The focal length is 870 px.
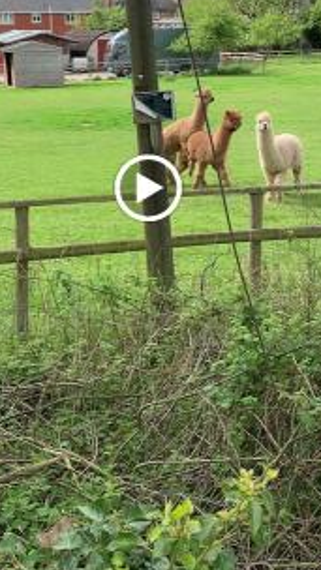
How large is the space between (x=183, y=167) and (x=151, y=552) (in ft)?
41.4

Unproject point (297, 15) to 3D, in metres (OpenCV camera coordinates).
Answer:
(11.31, -22.11, 70.07)

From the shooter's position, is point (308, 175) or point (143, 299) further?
point (308, 175)

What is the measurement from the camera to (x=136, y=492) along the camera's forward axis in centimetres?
295

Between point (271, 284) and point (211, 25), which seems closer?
point (271, 284)

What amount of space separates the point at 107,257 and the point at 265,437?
221 inches

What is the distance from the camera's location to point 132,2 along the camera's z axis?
15.3ft

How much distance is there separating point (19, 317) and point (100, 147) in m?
16.1

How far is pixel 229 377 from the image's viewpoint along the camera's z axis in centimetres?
341

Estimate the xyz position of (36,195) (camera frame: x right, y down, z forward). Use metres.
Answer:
(-2.01, -1.45, 14.07)

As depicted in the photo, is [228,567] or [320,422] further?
[320,422]

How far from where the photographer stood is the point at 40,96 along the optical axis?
124ft

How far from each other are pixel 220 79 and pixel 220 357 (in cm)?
4354

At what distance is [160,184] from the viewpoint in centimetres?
487

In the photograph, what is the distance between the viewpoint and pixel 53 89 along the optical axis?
42609 millimetres

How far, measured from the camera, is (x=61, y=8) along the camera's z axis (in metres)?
76.8

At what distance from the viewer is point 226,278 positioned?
5505mm

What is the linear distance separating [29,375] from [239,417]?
1.00 metres

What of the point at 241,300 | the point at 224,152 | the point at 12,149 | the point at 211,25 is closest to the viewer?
the point at 241,300

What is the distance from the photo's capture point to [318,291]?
434cm

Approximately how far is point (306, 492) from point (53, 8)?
78.3 m

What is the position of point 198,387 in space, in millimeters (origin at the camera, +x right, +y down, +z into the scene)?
(147, 398, 3500)

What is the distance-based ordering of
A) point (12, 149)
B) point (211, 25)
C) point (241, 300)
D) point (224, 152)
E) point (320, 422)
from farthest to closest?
point (211, 25) > point (12, 149) > point (224, 152) > point (241, 300) > point (320, 422)
